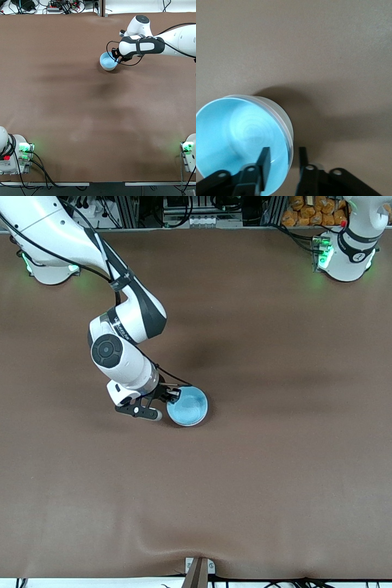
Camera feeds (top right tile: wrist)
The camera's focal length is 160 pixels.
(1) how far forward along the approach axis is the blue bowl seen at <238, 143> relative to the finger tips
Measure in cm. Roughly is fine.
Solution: 4 cm
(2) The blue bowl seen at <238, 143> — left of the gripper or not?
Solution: Yes
